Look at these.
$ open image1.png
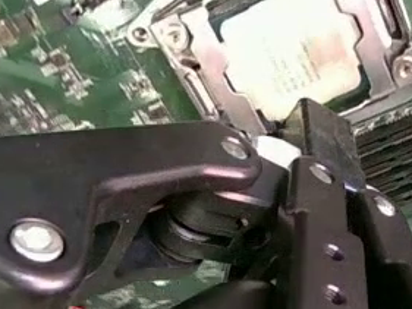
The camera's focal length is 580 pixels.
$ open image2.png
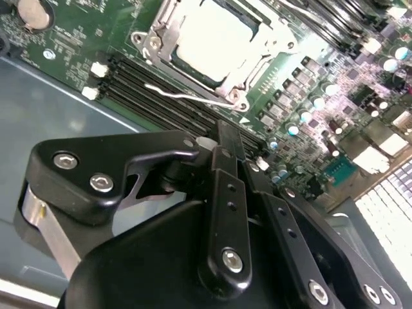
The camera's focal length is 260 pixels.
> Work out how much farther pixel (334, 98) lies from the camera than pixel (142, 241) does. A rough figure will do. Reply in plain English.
Depth-wise, pixel (334, 98) exceeds pixel (142, 241) by 14 cm.
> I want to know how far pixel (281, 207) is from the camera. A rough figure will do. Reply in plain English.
In camera coordinates, pixel (281, 207) has a depth of 9 cm.
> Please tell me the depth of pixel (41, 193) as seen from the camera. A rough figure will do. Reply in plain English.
Seen from the camera, pixel (41, 193) lies at a depth of 7 cm.
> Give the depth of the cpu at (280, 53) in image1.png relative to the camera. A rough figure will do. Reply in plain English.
Looking through the camera, the cpu at (280, 53) in image1.png is about 20 cm away.
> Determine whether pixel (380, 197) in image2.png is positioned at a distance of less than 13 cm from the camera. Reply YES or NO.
NO.
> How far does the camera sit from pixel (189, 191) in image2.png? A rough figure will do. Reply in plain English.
Pixel (189, 191) in image2.png has a depth from the camera of 11 cm.
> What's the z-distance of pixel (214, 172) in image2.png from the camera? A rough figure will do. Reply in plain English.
The camera is separated from pixel (214, 172) in image2.png by 10 cm.
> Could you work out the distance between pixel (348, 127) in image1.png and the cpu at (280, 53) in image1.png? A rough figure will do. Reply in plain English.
Going straight from pixel (348, 127) in image1.png to the cpu at (280, 53) in image1.png covers 6 cm.
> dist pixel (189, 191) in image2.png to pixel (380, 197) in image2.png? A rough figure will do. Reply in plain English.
The straight-line distance between pixel (189, 191) in image2.png and pixel (380, 197) in image2.png is 16 cm.
